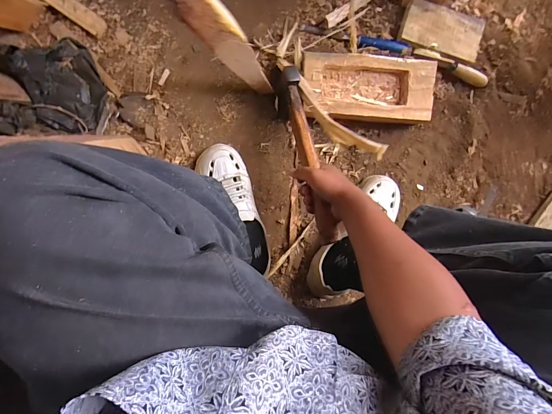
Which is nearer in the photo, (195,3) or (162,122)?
(195,3)

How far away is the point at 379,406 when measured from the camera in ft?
0.906

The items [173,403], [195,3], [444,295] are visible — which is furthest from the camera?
[195,3]

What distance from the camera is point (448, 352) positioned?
0.816 feet

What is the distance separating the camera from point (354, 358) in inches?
12.48

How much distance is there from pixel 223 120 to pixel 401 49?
16.20 inches

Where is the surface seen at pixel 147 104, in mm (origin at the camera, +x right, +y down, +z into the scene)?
(-260, -207, 608)

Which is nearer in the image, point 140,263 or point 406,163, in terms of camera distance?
point 140,263

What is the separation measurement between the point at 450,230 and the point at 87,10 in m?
0.769

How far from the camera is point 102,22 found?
0.591 metres

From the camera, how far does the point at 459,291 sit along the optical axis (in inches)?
12.02

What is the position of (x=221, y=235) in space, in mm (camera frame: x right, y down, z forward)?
(-75, 39, 414)

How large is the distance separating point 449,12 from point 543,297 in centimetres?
64.3

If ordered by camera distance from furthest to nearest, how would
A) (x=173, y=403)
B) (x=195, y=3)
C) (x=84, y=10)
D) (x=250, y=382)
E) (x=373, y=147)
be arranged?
(x=84, y=10) > (x=373, y=147) > (x=195, y=3) > (x=250, y=382) > (x=173, y=403)

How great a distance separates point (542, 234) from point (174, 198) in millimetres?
452

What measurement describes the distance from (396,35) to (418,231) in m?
0.468

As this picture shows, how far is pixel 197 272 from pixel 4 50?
55.1 cm

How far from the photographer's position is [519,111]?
28.48 inches

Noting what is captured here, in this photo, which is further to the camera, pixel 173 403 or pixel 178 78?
pixel 178 78

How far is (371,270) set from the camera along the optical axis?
1.181ft

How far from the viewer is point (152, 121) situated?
1.993 feet

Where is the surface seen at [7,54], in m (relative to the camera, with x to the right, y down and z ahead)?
(-0.445, -0.253, 0.501)

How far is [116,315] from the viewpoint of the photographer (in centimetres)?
23.2
